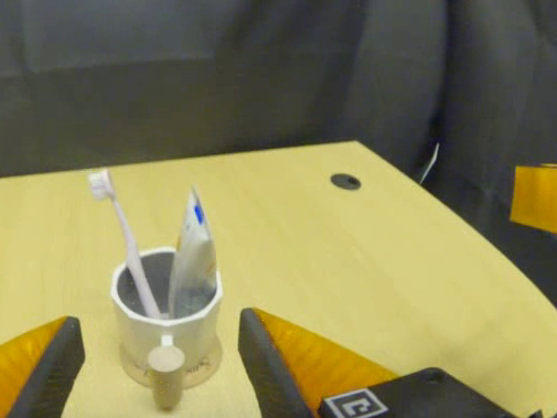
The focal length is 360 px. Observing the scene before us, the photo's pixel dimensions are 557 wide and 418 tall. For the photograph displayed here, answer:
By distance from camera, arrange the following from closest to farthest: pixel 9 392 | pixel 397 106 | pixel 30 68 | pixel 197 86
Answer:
pixel 9 392, pixel 30 68, pixel 197 86, pixel 397 106

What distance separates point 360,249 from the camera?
0.50 meters

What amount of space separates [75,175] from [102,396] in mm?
447

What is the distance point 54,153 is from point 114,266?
1.196 ft

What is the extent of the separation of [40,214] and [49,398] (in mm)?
455

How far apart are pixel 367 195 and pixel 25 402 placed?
604mm

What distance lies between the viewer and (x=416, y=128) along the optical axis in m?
0.88

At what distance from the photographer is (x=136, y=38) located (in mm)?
524

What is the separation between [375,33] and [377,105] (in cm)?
18.6

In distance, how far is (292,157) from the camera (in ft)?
2.34

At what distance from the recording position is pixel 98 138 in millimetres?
599

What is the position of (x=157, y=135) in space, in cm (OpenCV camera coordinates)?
(-23.4, -16.5, 64.7)

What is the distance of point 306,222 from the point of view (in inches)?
20.92

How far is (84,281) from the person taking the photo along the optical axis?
0.35m

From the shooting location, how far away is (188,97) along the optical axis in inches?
24.84

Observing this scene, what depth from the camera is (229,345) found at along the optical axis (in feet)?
1.10

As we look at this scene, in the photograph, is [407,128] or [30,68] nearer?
[30,68]

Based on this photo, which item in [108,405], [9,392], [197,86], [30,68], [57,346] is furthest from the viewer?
[197,86]

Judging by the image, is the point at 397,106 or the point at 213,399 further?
the point at 397,106

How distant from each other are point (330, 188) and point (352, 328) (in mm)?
308

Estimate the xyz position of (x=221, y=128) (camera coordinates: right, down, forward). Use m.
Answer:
(-0.113, -0.186, 0.698)

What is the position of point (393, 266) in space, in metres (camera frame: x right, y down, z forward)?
(0.166, 0.090, 0.475)

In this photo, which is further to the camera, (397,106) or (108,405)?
(397,106)
